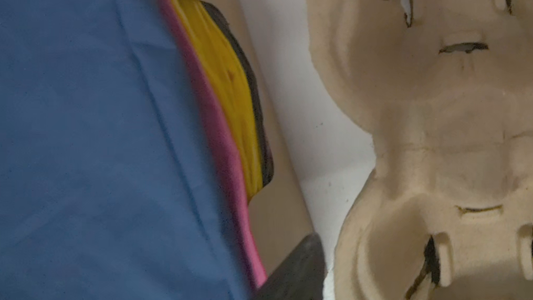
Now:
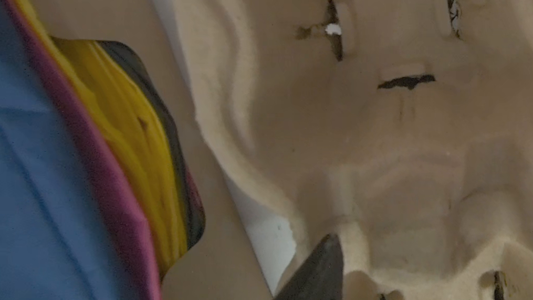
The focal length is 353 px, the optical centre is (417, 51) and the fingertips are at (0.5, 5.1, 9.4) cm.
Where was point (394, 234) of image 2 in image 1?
[456, 154]
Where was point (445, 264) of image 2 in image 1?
[498, 185]
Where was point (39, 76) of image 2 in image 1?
[166, 21]
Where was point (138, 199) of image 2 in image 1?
[232, 134]
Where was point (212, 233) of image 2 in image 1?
[278, 179]
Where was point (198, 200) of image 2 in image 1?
[269, 150]
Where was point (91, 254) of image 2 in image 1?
[198, 171]
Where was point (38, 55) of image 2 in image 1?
[166, 4]
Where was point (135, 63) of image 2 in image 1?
[224, 24]
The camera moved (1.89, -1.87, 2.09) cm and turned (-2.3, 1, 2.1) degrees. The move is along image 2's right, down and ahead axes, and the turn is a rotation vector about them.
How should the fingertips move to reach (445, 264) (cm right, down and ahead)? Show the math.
In image 1: (498, 185)
Lens distortion: small
With the camera's turn undone = (498, 185) rotated by (2.3, -1, -2.1) degrees = (495, 166)
Disparity in y = 166 - 264 = -98 px
Pixels from centre = 166 - 51 = 115 px
Depth = (focal length * move down - pixels from centre * move ahead) / disparity = (353 * (-1.87) - 115 * 2.09) / (-98) = (-660.11 - 240.35) / (-98) = -900.46 / (-98) = 9.2 cm
Right of the camera: about 0.7 cm
Down from the camera: about 5.2 cm
Offset = (right, down, depth) - fingertips = (0.7, 5.2, 9.2) - (0.5, 5.1, 9.4) = (0.2, 0.1, -0.2) cm
Is that point where the fingertips would close? yes
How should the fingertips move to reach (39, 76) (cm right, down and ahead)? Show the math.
In image 1: (166, 21)
Lens distortion: small
With the camera's turn undone = (166, 21) rotated by (2.3, -1, -2.1) degrees = (154, 16)
Disparity in x = 154 - 39 = 115 px
Pixels from centre = 154 - 417 = -263 px
Depth = (focal length * move right - pixels from centre * move ahead) / disparity = (353 * 1.89 - (-263) * 2.09) / 115 = (667.17 - (-549.67)) / 115 = 1216.84 / 115 = 10.6 cm
Right of the camera = (x - centre x) * depth / focal length = (39 - 417) * 10.6 / 353 = -11.4 cm
Down from the camera = (y - centre y) * depth / focal length = (76 - 51) * 10.6 / 353 = 0.8 cm
Offset = (right, down, depth) - fingertips = (-11.4, 0.8, 10.6) - (0.5, 5.1, 9.4) = (-11.9, -4.3, 1.2) cm
Is that point where the fingertips would close? no
